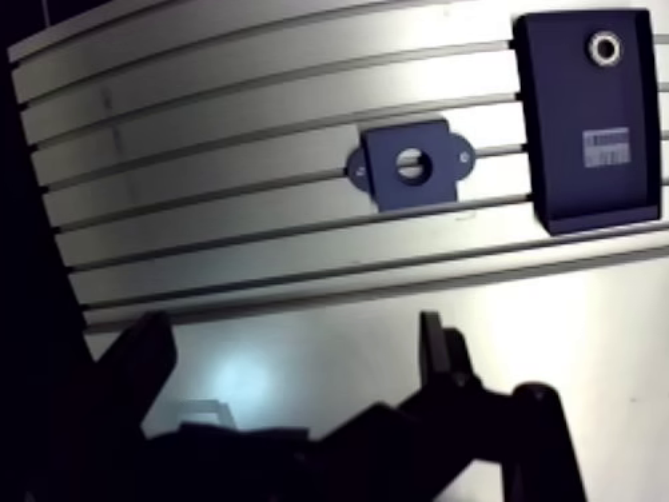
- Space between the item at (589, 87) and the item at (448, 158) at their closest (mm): 52
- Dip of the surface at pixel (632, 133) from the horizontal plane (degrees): 1
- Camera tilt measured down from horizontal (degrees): 70
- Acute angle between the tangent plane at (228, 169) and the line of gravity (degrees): 90
